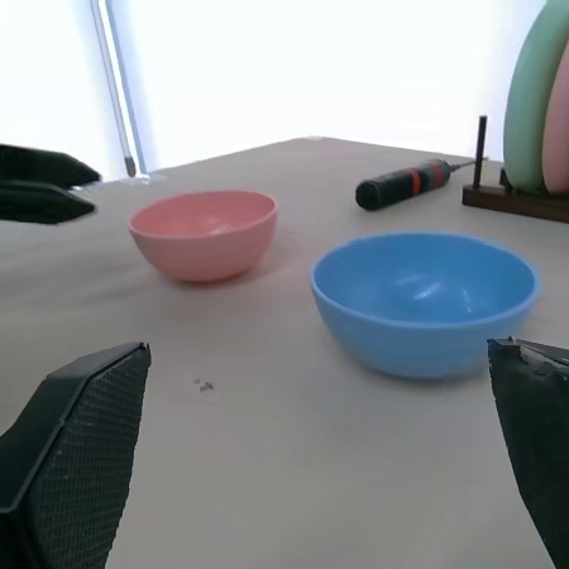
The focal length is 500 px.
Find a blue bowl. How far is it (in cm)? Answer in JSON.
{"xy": [425, 300], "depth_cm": 34.1}
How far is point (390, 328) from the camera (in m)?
0.248
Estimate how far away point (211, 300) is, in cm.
39.7
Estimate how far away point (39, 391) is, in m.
0.074
